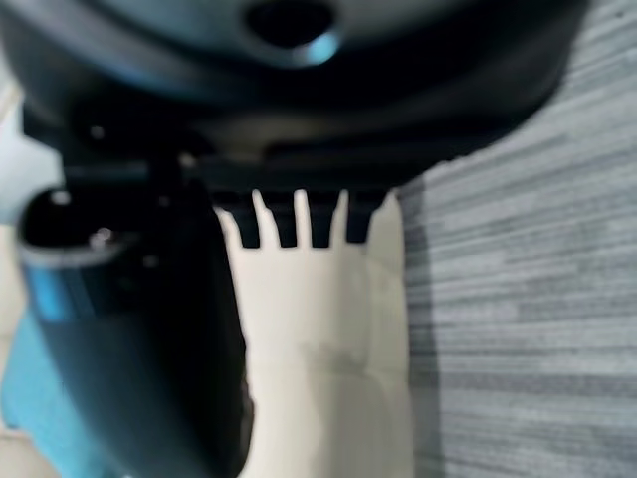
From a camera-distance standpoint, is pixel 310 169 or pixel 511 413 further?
pixel 511 413

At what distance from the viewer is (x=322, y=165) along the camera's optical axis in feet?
0.21

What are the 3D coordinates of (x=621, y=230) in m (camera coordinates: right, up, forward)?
(0.562, 0.034, 0.550)

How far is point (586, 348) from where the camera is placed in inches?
21.21

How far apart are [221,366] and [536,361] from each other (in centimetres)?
70.0

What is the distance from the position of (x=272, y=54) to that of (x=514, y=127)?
5.0 centimetres

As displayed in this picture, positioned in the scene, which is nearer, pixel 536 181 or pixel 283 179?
pixel 283 179

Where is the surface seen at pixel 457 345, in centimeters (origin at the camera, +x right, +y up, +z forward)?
(30.6, -21.1, 65.8)

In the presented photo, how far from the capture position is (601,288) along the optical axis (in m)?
0.55

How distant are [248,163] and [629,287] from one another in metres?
0.73

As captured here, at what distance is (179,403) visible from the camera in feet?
0.21

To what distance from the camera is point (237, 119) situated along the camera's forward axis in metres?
0.05

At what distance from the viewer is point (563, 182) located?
62.9cm

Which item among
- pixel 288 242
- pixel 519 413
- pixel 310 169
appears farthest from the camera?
pixel 519 413

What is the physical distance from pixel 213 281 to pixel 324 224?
0.07 metres

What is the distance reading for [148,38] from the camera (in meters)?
0.04

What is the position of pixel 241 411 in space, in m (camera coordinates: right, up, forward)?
(-0.021, -0.045, 0.083)

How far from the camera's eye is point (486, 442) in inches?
22.99

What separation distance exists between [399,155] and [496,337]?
0.69 meters

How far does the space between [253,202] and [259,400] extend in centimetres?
35.4

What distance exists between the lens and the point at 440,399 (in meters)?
0.65

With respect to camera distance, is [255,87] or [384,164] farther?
[384,164]

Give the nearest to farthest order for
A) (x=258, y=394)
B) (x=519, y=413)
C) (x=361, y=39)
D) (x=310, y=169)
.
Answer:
(x=361, y=39) < (x=310, y=169) < (x=258, y=394) < (x=519, y=413)
